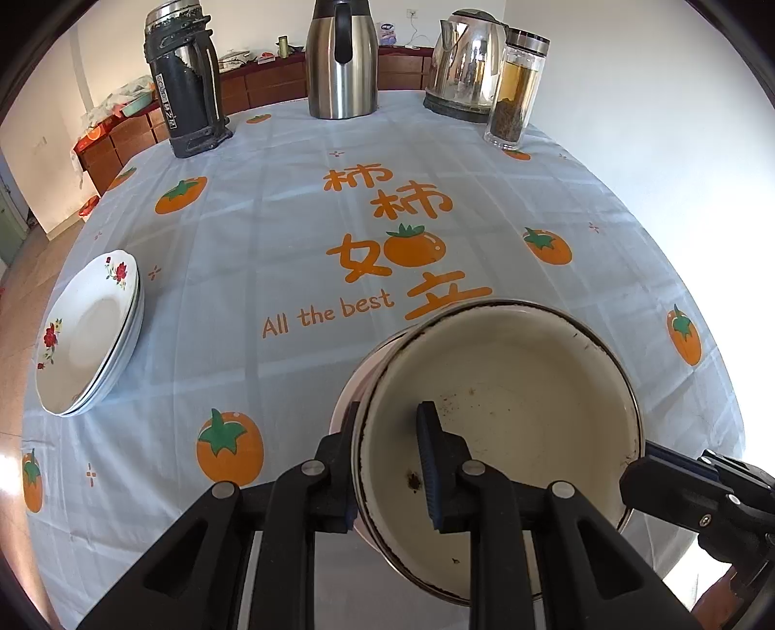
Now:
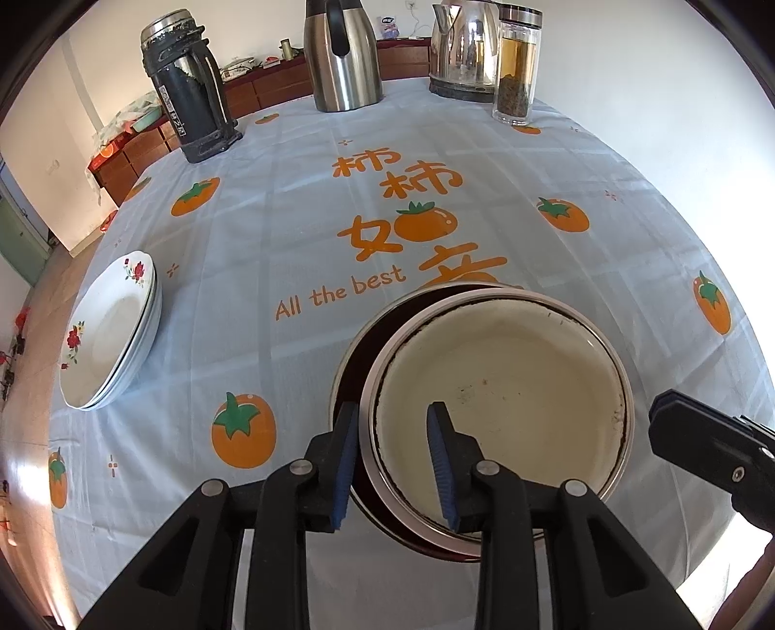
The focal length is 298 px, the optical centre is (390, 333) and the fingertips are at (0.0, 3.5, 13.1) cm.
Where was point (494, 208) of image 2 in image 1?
[480, 236]
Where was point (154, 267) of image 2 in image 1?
[137, 270]
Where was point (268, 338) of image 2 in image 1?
[254, 354]
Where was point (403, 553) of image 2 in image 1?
[392, 565]
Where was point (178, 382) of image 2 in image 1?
[160, 393]
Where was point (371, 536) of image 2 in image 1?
[361, 551]
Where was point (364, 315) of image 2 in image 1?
[351, 339]
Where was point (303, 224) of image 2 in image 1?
[292, 238]
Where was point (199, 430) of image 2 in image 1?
[183, 445]
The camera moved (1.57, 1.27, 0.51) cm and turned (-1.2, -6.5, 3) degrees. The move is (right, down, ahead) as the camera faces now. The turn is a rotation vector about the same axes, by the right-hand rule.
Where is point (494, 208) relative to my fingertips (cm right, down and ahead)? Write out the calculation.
Same point in image 1: (480, 236)
Lens distortion: too large to triangulate
Depth ≈ 25.7 cm
Right of the camera ≈ 10.0 cm
Down from the camera ≈ -12.1 cm
From the fingertips = (right, down, depth) - fingertips = (10.0, -12.1, 25.7) - (0.0, 3.5, 13.1) = (10.0, -15.6, 12.6) cm
Would closing now pinch that exact spot? no
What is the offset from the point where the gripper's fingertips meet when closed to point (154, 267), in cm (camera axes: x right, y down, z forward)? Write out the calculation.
Same point in image 1: (137, 270)
Lens distortion: too large to triangulate
Depth ≈ 21.3 cm
Right of the camera ≈ -22.6 cm
Down from the camera ≈ -6.4 cm
From the fingertips = (right, down, depth) - fingertips = (-22.6, -6.4, 21.3) - (0.0, 3.5, 13.1) = (-22.6, -9.9, 8.2) cm
Would closing now pinch that exact spot? no
